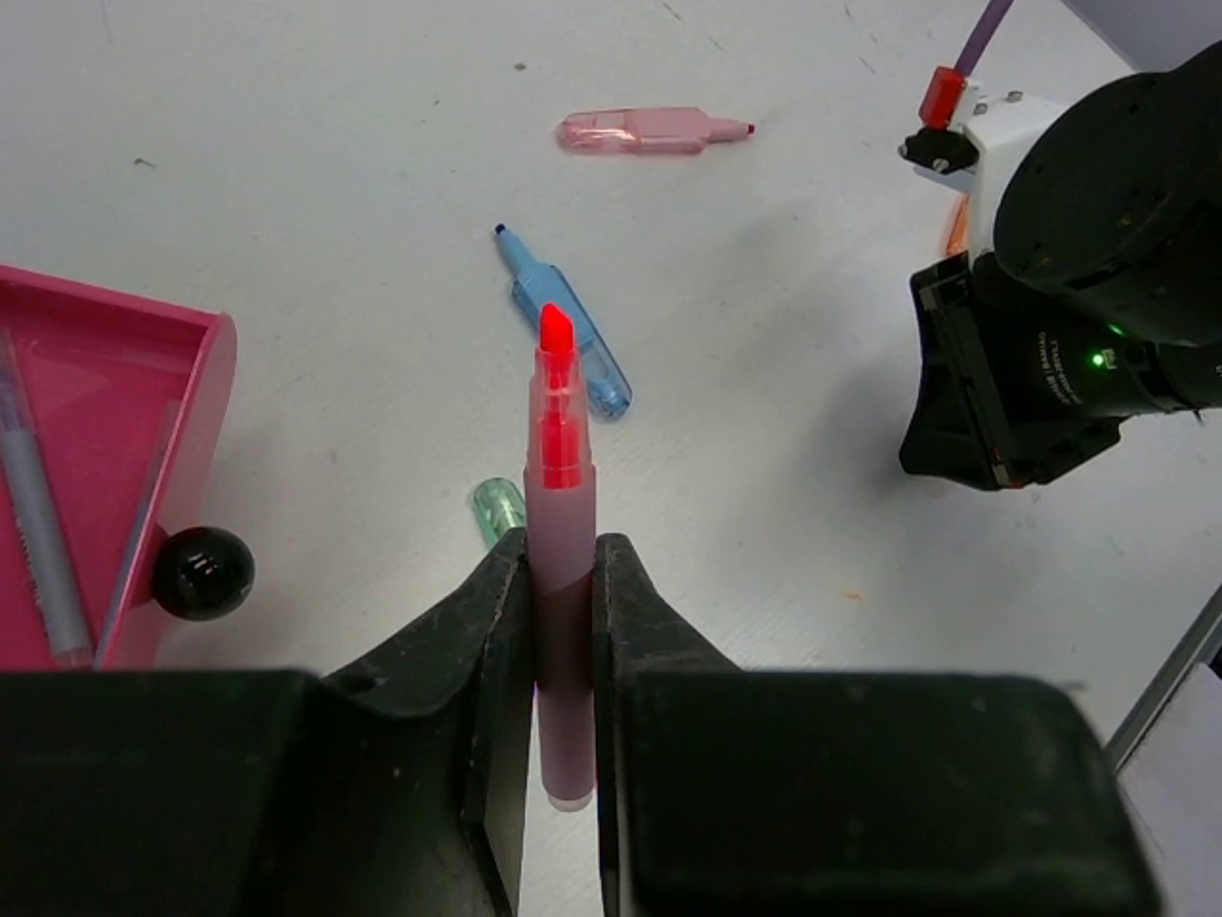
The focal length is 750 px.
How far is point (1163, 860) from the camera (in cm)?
36.0
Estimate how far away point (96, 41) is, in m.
0.379
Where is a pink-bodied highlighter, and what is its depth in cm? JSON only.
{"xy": [556, 480], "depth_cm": 10.9}
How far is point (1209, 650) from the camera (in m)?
0.400
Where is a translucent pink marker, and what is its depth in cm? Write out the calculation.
Location: (640, 130)
Edges: (558, 130), (753, 130)
Apparent size = 753 - 558 = 195 px
Real size ≈ 11.7 cm
Depth = focal length * real size / apparent size = 750 * 11.7 / 195 = 45.0 cm
